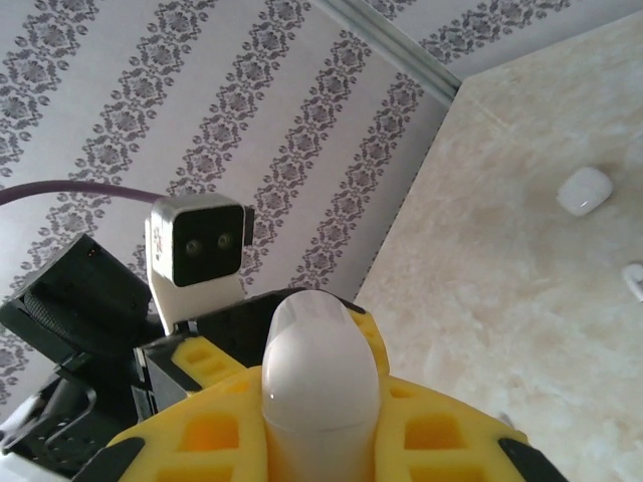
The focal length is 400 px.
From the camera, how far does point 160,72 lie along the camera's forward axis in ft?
2.076

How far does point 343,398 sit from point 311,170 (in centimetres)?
68.6

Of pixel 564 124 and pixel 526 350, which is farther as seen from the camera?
pixel 564 124

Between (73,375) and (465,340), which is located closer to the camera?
(73,375)

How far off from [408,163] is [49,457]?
72.6 centimetres

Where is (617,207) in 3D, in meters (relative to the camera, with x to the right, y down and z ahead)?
(0.279, -0.036, 0.369)

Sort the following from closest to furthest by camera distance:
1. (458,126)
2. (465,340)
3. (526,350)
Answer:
(526,350) < (465,340) < (458,126)

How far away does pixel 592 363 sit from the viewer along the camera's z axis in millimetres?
328

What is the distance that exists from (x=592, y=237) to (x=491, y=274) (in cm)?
11.5

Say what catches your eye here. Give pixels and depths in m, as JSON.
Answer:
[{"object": "case", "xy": [319, 351], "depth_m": 0.077}]

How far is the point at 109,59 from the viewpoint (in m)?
0.606

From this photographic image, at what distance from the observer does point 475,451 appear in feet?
0.200

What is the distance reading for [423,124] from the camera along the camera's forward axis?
79.7 centimetres

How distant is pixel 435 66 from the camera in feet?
2.478

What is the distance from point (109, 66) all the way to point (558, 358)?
2.332 feet

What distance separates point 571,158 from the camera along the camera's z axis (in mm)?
440

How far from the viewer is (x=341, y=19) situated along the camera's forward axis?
0.711 metres

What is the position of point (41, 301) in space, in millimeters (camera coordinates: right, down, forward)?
(-149, 30, 208)
